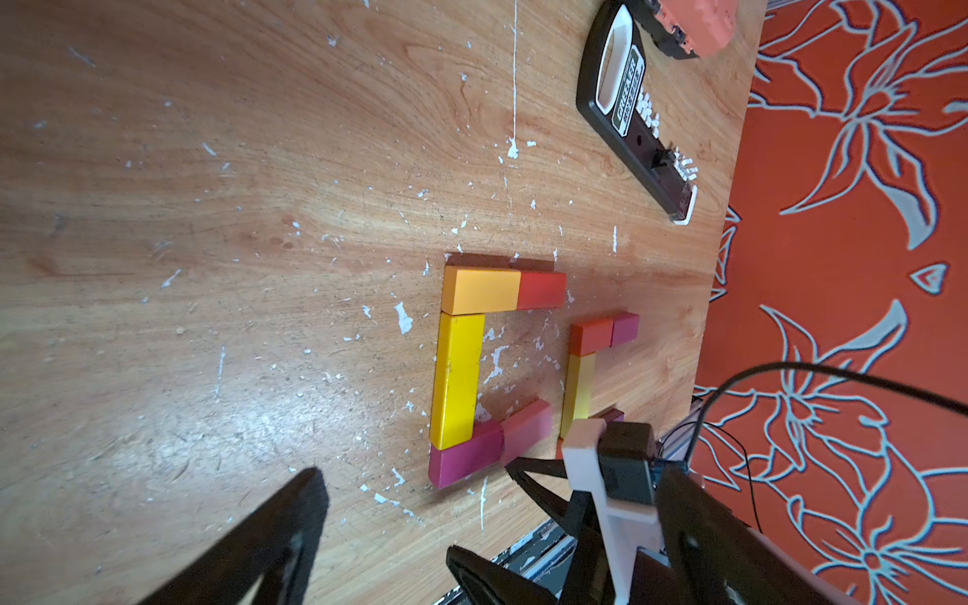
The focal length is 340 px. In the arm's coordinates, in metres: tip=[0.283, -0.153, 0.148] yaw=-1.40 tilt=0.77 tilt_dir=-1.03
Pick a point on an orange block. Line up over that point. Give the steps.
Orange block: pixel (479, 290)
Going straight down, the gripper lands at: (332, 351)
Error right in the image: about 0.095 m
Error up in the image: about 0.021 m
Image right, in the arm's axes = (cos(yaw), sin(yaw)) = (cos(-1.40), sin(-1.40)) = (0.170, -0.985)
Image up, in the arm's axes = (-sin(yaw), cos(yaw)) = (0.985, 0.170)
Move = error right * image right + error up * image up = 0.095 * (0.170, -0.985) + 0.021 * (0.985, 0.170) = (0.037, -0.090) m
Goal = tip + move = (0.283, -0.153) + (0.037, -0.090) = (0.320, -0.243) m
Length of the move = sqrt(0.037^2 + (-0.090)^2) = 0.097 m
Lined up to begin with (within 0.02 m)? 0.097 >= 0.02, so no
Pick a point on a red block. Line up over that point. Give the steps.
Red block: pixel (542, 290)
Going straight down, the gripper lands at: (332, 351)
Error right in the image: about 0.161 m
Error up in the image: about 0.012 m
Image right, in the arm's axes = (cos(yaw), sin(yaw)) = (cos(-1.40), sin(-1.40)) = (0.170, -0.985)
Image up, in the arm's axes = (-sin(yaw), cos(yaw)) = (0.985, 0.170)
Move = error right * image right + error up * image up = 0.161 * (0.170, -0.985) + 0.012 * (0.985, 0.170) = (0.039, -0.157) m
Goal = tip + move = (0.283, -0.153) + (0.039, -0.157) = (0.322, -0.310) m
Length of the move = sqrt(0.039^2 + (-0.157)^2) = 0.162 m
Lined up to begin with (within 0.02 m)? 0.162 >= 0.02, so no
